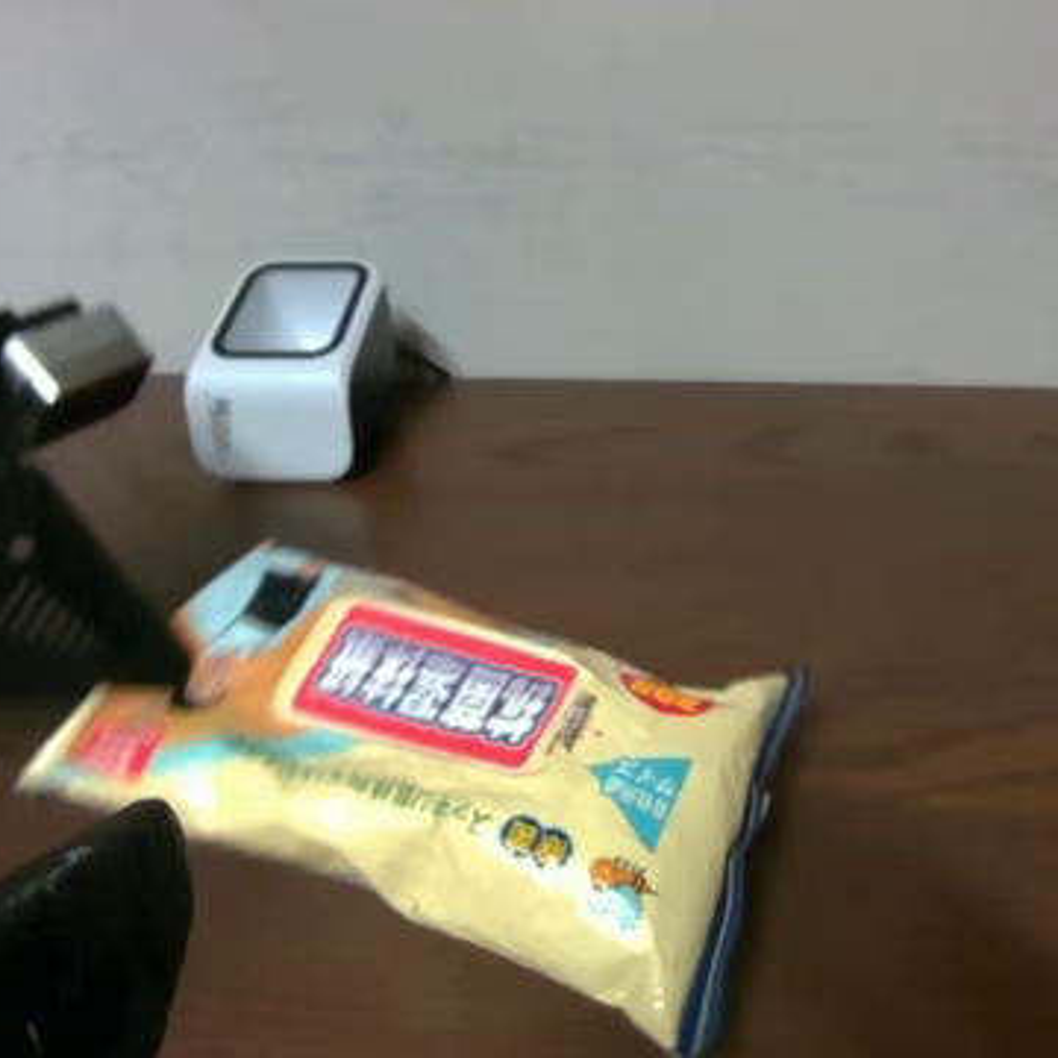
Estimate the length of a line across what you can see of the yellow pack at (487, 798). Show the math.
Real span ≈ 20.1 cm
Edge pixels: (90, 697), (742, 863)
Apparent span = √((742 - 90)² + (863 - 697)²) = 673 px
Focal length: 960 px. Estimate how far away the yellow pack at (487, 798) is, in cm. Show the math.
Depth = focal length · real span / apparent span = 960 · 20.1 / 673 = 28.7 cm
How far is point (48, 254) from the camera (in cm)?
59.6
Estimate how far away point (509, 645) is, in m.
0.297
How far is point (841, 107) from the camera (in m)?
0.510
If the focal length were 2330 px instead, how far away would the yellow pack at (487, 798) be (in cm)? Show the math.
Depth = focal length · real span / apparent span = 2330 · 20.1 / 673 = 69.6 cm
